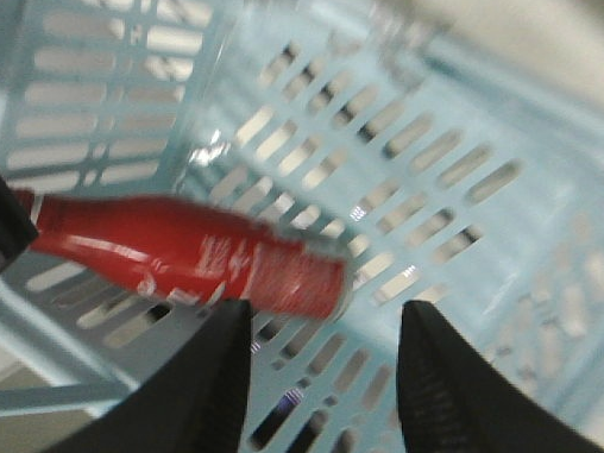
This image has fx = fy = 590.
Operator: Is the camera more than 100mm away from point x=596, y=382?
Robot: yes
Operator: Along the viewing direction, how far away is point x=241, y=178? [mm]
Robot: 385mm
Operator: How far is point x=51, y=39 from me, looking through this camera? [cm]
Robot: 27.3cm
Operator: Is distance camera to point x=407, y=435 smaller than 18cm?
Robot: yes
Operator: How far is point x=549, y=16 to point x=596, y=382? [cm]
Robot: 24.3cm
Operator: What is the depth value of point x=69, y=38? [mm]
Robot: 282mm
